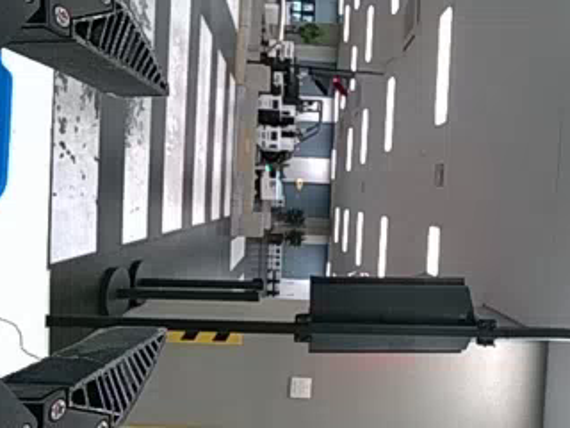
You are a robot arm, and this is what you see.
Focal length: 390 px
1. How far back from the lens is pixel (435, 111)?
around 4.298 metres
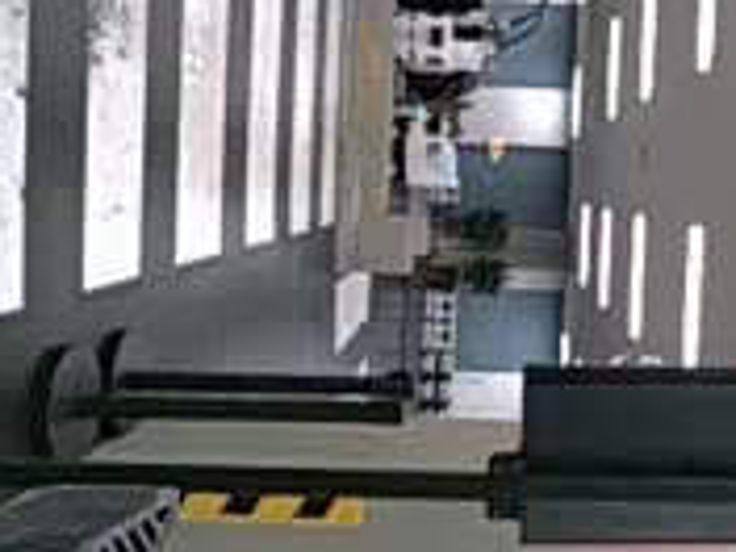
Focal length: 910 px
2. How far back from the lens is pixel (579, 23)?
around 12.383 metres
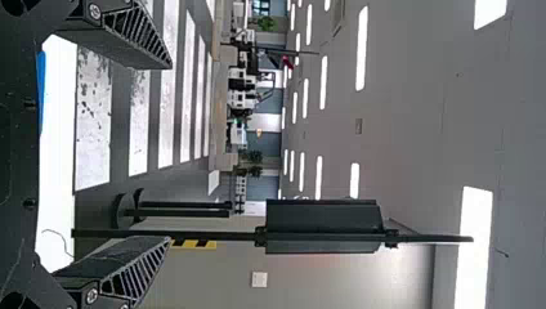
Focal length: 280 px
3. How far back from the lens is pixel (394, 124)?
around 3.215 metres
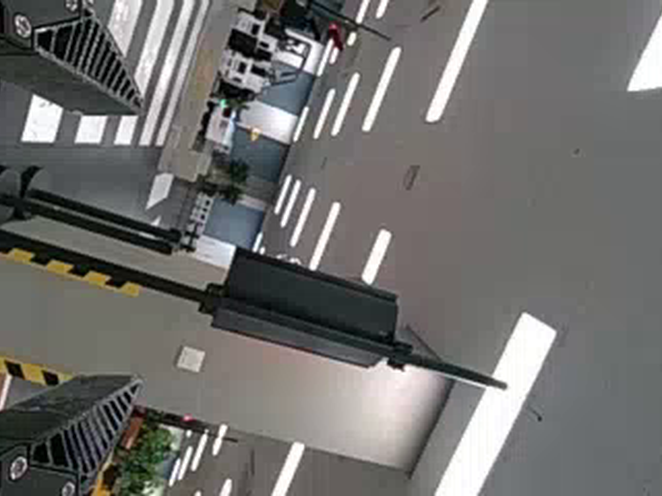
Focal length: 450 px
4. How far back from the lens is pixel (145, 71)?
around 3.877 metres
